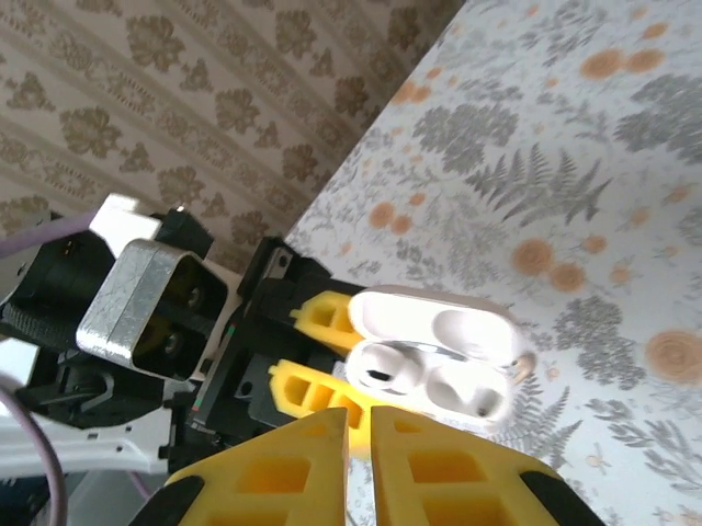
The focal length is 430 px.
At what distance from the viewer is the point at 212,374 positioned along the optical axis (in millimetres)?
187

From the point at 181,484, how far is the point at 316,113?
2.301ft

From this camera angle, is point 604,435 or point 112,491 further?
point 112,491

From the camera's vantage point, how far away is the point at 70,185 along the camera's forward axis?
56.7 cm

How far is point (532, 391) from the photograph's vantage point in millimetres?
379

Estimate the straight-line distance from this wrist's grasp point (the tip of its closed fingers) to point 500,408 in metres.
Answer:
0.069

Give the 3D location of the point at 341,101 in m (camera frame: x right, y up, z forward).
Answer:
(-0.021, 0.271, 0.717)

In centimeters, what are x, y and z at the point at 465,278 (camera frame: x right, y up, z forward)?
(12.1, -1.8, 46.6)

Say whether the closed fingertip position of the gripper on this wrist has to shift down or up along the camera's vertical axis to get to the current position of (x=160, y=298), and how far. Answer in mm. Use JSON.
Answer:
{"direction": "up", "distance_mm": 24}

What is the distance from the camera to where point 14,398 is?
0.843ft

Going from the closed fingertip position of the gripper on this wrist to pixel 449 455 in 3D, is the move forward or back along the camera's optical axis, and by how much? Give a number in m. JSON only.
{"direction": "back", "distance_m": 0.022}

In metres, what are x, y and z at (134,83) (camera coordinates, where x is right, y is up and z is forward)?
(-0.286, 0.232, 0.551)

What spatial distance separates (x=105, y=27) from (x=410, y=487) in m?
0.628

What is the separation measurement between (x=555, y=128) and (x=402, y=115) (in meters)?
0.240

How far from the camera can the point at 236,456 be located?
0.069 meters

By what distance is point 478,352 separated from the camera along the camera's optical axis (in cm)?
14.2

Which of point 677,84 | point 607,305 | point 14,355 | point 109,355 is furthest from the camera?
point 677,84

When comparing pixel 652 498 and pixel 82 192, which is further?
pixel 82 192

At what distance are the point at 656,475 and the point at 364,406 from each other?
277mm

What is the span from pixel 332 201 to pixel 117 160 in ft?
1.001

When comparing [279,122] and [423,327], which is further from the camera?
[279,122]

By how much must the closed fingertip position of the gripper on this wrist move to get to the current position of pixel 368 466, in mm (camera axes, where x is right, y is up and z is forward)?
(13, -177, 353)

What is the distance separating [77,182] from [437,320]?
1.959 ft

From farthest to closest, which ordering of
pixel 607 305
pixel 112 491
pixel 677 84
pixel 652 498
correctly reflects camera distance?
pixel 112 491, pixel 677 84, pixel 607 305, pixel 652 498

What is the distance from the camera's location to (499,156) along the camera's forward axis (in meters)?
0.505

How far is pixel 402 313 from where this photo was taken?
148 millimetres

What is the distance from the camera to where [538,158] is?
473 mm
